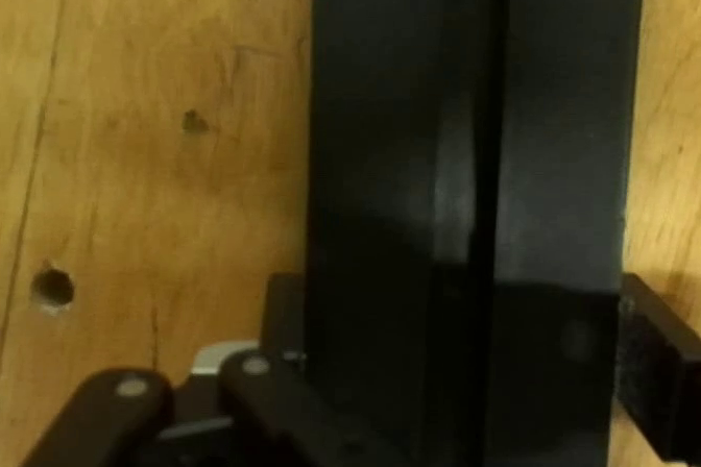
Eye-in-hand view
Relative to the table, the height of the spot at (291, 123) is 0.0 cm.
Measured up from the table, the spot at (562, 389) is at 1.7 cm.
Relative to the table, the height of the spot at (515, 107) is 1.9 cm.
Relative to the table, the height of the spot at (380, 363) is 1.8 cm.
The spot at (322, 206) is 2.0 cm above the table.
